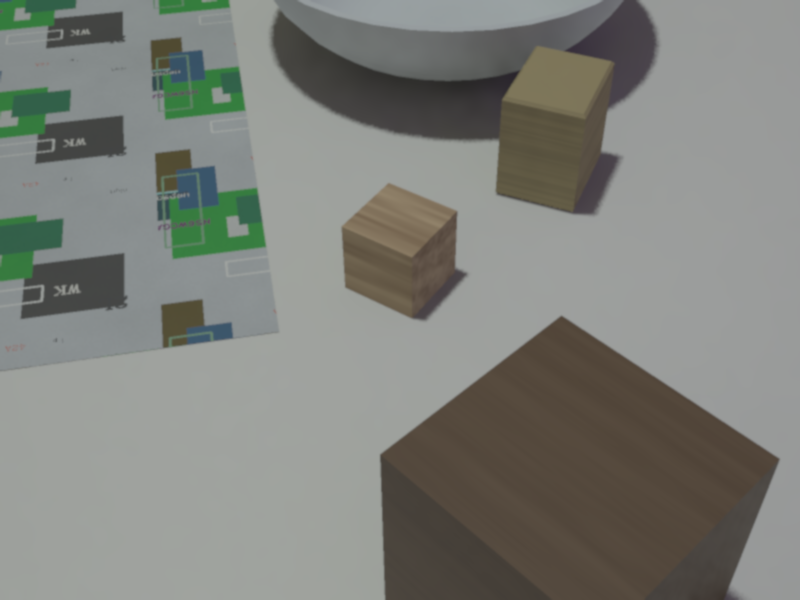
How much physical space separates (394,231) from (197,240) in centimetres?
7.5

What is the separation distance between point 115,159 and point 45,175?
25mm

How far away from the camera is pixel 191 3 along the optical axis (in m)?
0.465

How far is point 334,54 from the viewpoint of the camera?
0.435 m

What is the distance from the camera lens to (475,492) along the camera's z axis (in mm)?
209

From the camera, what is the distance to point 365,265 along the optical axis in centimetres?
32.2

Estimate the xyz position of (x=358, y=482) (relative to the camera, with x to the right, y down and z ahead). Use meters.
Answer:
(-0.011, 0.049, 0.281)

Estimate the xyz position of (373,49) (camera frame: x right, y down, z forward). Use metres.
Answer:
(-0.009, -0.089, 0.375)

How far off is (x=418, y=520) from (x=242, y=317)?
126 millimetres

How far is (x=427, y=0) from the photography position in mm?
458

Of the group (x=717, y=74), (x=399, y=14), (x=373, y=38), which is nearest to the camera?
(x=373, y=38)

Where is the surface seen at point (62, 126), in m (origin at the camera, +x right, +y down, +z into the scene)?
(-0.127, -0.065, 0.399)

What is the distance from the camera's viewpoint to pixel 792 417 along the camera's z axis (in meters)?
0.296

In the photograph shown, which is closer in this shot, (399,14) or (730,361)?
(730,361)

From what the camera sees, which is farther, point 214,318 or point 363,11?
point 363,11

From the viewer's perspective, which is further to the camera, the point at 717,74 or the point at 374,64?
the point at 717,74

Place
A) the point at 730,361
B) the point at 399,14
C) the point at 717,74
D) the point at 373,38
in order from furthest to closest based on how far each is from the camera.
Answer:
the point at 399,14
the point at 717,74
the point at 373,38
the point at 730,361

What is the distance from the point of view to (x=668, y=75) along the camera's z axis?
1.383ft

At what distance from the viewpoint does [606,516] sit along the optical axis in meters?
0.205

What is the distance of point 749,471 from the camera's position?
0.697 feet

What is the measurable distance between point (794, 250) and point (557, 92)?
93 mm

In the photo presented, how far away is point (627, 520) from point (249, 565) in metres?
0.103

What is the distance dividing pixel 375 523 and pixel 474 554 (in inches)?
2.71
